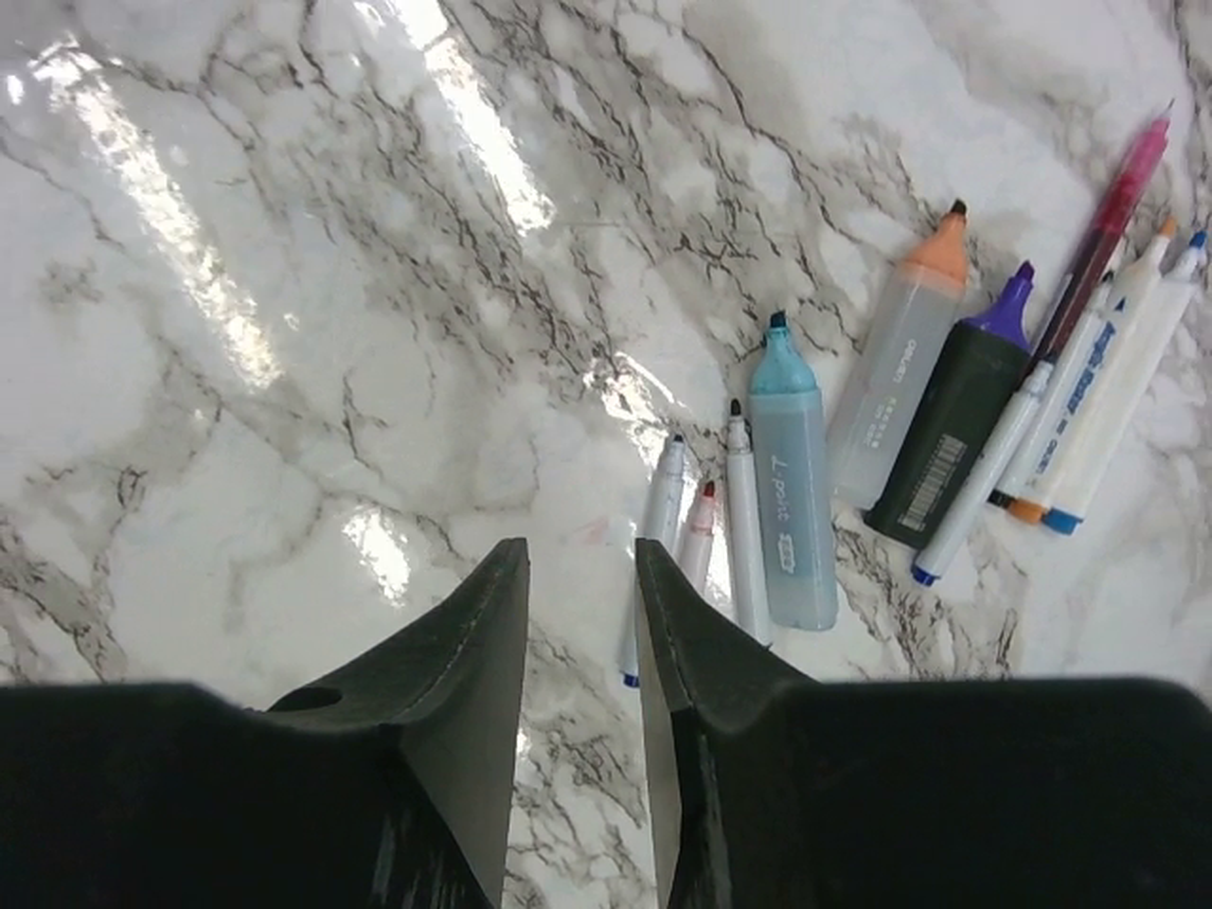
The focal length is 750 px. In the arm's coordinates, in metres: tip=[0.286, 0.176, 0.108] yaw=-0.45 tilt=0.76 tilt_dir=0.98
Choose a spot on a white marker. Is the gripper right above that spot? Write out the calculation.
White marker: at (750, 605)
Spot straight below the gripper: (554, 483)
Offset right in the image ≈ 0.064 m
Offset up in the image ≈ -0.042 m
Image right, in the arm's axes = (cos(yaw), sin(yaw)) = (cos(-0.45), sin(-0.45)) = (0.900, -0.435)
Image up, in the arm's axes = (-sin(yaw), cos(yaw)) = (0.435, 0.900)
Move = offset right · image right + offset up · image up = 0.064 · (0.900, -0.435) + (-0.042) · (0.435, 0.900) = (0.039, -0.066) m
Target = tip + move = (0.286, 0.176) + (0.039, -0.066) = (0.325, 0.110) m
Distance to move = √(0.039² + (-0.066)²) = 0.077 m
Lined up (within 0.02 m)? 0.077 ≥ 0.02, so no
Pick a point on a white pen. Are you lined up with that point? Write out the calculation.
White pen: at (1019, 411)
Spot straight below the gripper: (554, 483)
Offset right in the image ≈ 0.150 m
Offset up in the image ≈ 0.021 m
Image right, in the arm's axes = (cos(yaw), sin(yaw)) = (cos(-0.45), sin(-0.45)) = (0.900, -0.435)
Image up, in the arm's axes = (-sin(yaw), cos(yaw)) = (0.435, 0.900)
Move = offset right · image right + offset up · image up = 0.150 · (0.900, -0.435) + 0.021 · (0.435, 0.900) = (0.144, -0.046) m
Target = tip + move = (0.286, 0.176) + (0.144, -0.046) = (0.430, 0.130) m
Distance to move = √(0.144² + (-0.046)²) = 0.151 m
Lined up (within 0.02 m)? 0.151 ≥ 0.02, so no
